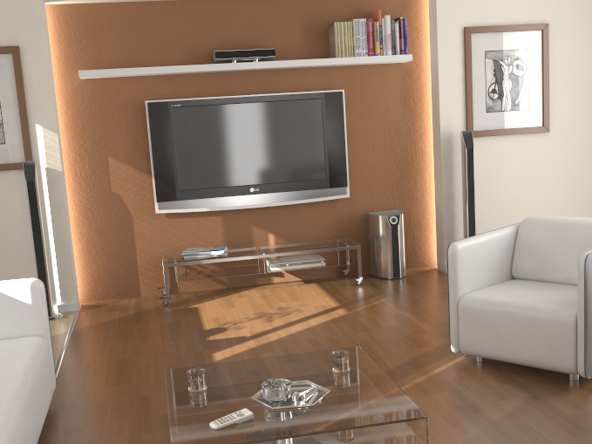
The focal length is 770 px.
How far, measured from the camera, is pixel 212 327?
205 inches

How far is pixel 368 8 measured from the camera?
20.9 ft

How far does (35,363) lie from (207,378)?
80 cm

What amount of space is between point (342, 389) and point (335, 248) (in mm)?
3109

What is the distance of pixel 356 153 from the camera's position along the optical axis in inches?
256

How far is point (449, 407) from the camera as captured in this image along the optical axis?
3.55m

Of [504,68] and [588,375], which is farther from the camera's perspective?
[504,68]

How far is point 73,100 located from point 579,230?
3.85 metres

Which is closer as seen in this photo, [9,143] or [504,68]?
[9,143]

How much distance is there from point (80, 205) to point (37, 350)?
2668 millimetres

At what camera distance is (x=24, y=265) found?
5847mm

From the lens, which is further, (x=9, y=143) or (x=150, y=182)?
(x=150, y=182)

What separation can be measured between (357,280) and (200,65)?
2075 mm

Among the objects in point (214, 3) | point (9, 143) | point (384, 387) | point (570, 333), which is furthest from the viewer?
point (214, 3)

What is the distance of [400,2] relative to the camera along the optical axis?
6407 millimetres

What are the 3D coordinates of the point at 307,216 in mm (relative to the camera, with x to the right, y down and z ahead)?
(96, -43, 6479)

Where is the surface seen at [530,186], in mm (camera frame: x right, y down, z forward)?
(1992, -303, 6561)

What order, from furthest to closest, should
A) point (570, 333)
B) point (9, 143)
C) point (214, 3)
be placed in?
1. point (214, 3)
2. point (9, 143)
3. point (570, 333)

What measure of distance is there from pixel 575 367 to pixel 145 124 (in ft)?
12.5

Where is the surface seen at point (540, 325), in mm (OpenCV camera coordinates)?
(1195, 508, 3757)

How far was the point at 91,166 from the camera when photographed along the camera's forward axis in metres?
6.09

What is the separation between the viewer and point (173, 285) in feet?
20.8

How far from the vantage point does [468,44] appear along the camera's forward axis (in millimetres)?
6279
